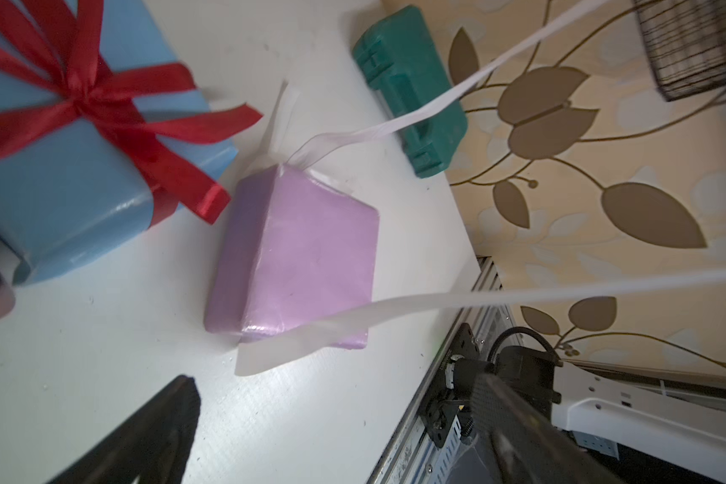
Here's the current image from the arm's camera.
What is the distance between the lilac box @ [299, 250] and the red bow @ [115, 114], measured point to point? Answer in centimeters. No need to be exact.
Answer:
14 cm
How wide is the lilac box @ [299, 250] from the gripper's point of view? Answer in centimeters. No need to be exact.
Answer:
15 cm
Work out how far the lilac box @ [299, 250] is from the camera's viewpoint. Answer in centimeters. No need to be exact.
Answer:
24 cm
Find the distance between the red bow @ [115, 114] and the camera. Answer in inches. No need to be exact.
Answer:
6 in
